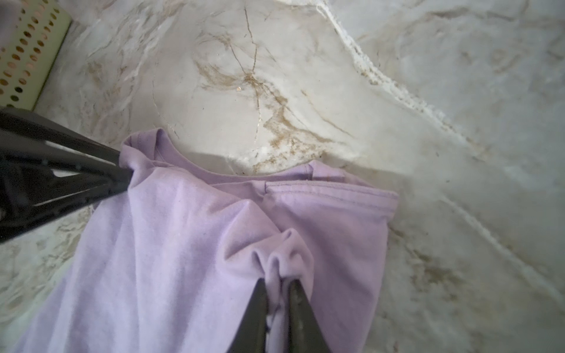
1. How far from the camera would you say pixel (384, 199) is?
11.4 centimetres
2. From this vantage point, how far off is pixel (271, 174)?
15.6 centimetres
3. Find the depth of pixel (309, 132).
15.6 centimetres
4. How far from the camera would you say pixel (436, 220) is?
11.5 centimetres
